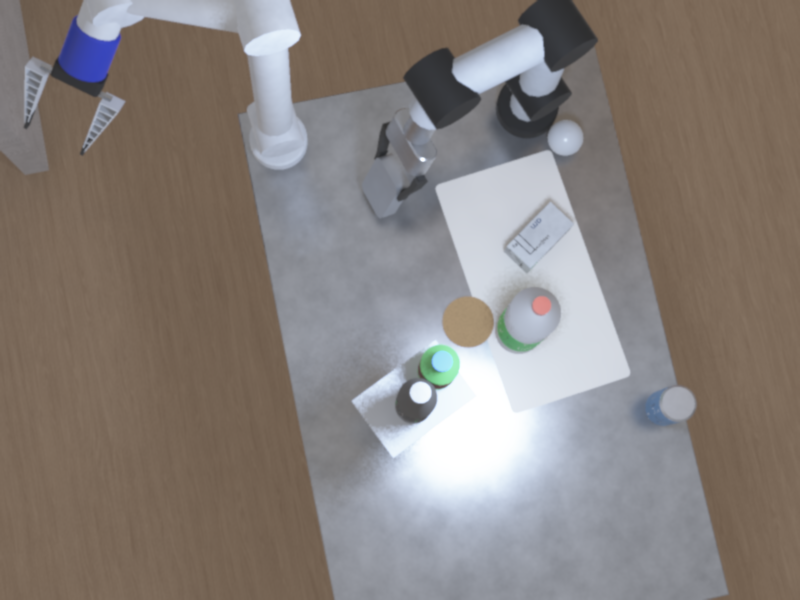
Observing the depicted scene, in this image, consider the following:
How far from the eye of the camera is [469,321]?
7.847ft

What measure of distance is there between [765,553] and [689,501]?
103.3cm

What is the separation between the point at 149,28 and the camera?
343.5 cm

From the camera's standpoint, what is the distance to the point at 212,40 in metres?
3.435

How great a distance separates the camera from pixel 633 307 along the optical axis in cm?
241.1

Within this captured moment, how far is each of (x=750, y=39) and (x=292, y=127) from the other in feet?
5.572

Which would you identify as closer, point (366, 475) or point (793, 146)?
point (366, 475)

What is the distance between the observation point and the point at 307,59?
3.436 metres

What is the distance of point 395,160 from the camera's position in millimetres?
2314

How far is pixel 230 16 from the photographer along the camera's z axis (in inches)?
70.74

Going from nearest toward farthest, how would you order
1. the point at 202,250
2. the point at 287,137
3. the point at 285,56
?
1. the point at 285,56
2. the point at 287,137
3. the point at 202,250

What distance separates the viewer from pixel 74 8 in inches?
135.30

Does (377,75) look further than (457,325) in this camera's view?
Yes

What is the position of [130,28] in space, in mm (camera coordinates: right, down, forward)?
(-724, -729, 3433)

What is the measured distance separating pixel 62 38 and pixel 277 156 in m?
1.299

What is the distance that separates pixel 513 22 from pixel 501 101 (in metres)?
1.113

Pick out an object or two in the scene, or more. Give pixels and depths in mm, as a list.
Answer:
- ball (565, 137): 2391 mm

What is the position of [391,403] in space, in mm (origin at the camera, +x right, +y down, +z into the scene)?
(-14, 166, 2048)
